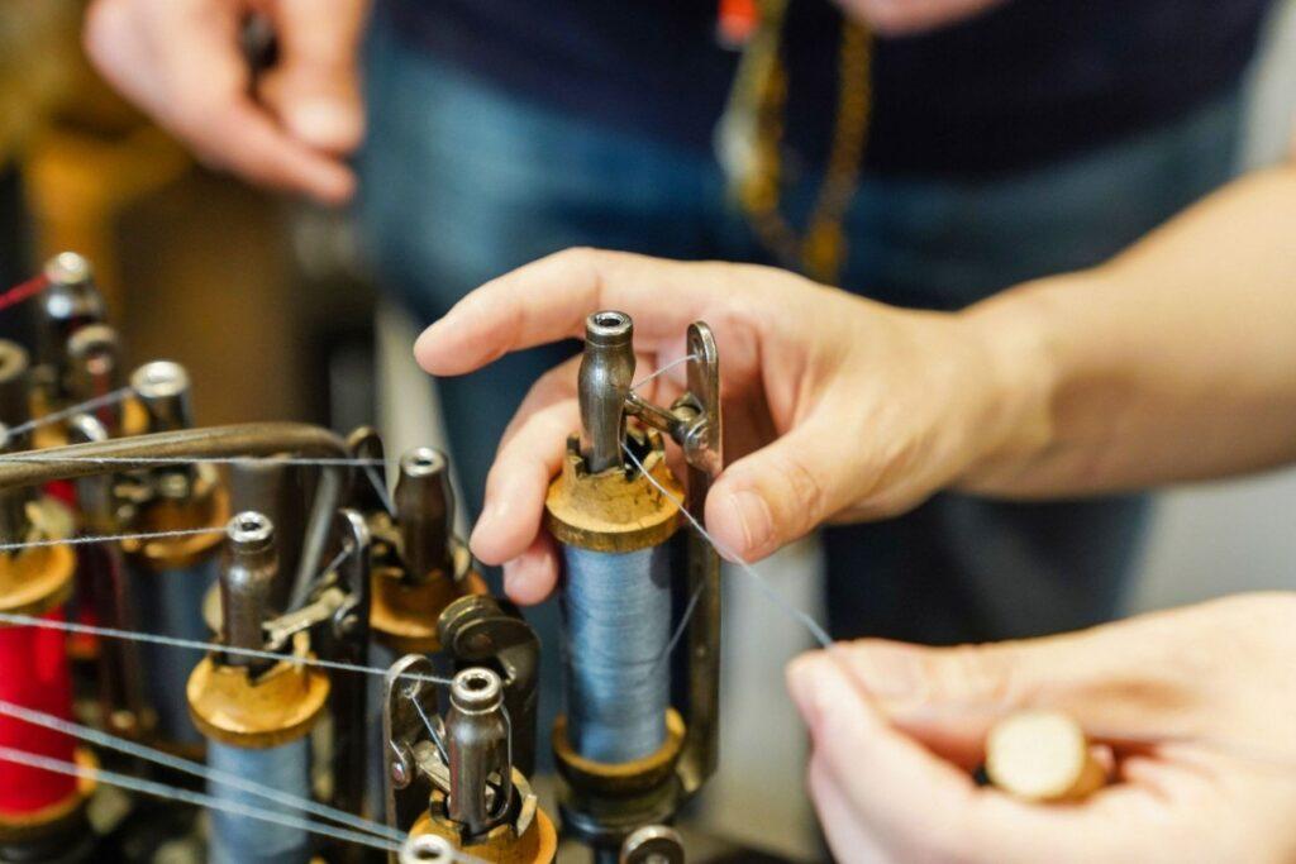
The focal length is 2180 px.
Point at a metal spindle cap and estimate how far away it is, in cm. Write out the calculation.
Position in the image: (605, 386)
Endpoints: (599, 472), (610, 310)
Size in pixels = √((610 - 599)² + (472 - 310)²) = 162 px
Actual size ≈ 4.3 cm
Distance from the camera = focal length × actual size / size in pixels = 2180 × 4.3 / 162 = 57.9 cm
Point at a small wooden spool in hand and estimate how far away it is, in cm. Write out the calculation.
Position in the image: (1042, 758)
Endpoints: (986, 740), (1105, 777)
Size in pixels = √((1105 - 986)² + (777 - 740)²) = 125 px
Actual size ≈ 3.1 cm
Distance from the camera = focal length × actual size / size in pixels = 2180 × 3.1 / 125 = 54.1 cm
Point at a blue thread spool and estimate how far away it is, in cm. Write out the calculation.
Position in the image: (616, 650)
Endpoints: (614, 552), (616, 762)
Size in pixels = √((616 - 614)² + (762 - 552)²) = 210 px
Actual size ≈ 5.9 cm
Distance from the camera = focal length × actual size / size in pixels = 2180 × 5.9 / 210 = 61.2 cm
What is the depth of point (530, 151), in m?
0.872
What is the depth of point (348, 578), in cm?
60.7
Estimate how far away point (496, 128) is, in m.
0.879
